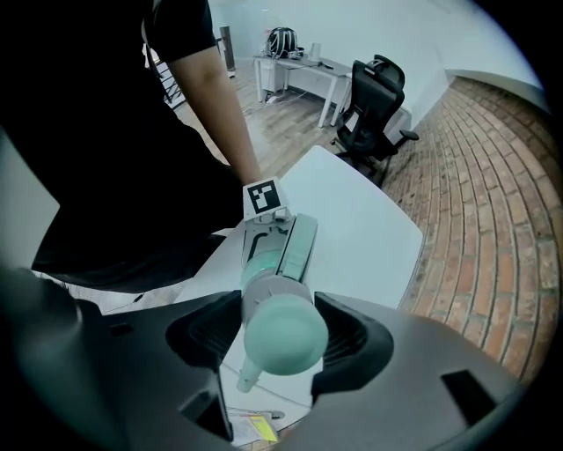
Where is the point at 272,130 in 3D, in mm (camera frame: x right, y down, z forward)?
(-76, -1210, 1457)

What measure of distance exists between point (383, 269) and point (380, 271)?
0.015 meters

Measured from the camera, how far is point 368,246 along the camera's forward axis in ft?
1.266

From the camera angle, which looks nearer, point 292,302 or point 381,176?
point 292,302

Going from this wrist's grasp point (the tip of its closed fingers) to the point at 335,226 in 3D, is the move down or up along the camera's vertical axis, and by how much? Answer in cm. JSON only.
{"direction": "up", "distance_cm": 5.5}

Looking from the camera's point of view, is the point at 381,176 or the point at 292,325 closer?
the point at 292,325

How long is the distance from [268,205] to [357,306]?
0.221 metres

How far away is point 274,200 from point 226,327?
219mm

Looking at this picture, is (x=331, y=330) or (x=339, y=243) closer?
(x=331, y=330)

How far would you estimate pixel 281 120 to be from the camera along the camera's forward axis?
1.524m

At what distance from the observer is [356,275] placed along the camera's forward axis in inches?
14.24

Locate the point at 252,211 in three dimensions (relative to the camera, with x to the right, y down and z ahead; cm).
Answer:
(-5.0, -3.0, 25.2)

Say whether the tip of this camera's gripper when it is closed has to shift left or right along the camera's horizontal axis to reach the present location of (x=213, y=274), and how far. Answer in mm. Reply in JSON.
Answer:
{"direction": "left", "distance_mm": 175}

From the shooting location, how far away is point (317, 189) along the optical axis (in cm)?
43.2

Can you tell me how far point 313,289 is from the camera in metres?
0.351

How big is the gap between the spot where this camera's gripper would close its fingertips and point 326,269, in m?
0.306

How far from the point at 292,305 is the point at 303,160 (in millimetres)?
504

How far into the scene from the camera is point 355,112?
0.780m

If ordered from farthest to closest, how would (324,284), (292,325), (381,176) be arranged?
(381,176) > (324,284) > (292,325)

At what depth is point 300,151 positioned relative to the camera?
1.371 metres

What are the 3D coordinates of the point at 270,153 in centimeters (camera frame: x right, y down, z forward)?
(-8.6, -80.8, 135.1)

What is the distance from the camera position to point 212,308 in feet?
0.201

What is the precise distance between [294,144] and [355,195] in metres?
1.285

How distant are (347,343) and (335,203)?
1.391ft

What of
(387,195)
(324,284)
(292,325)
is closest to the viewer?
(292,325)

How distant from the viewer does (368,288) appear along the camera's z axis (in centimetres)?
35.0

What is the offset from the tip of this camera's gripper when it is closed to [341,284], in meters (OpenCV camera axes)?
(0.194, 0.113, 0.249)
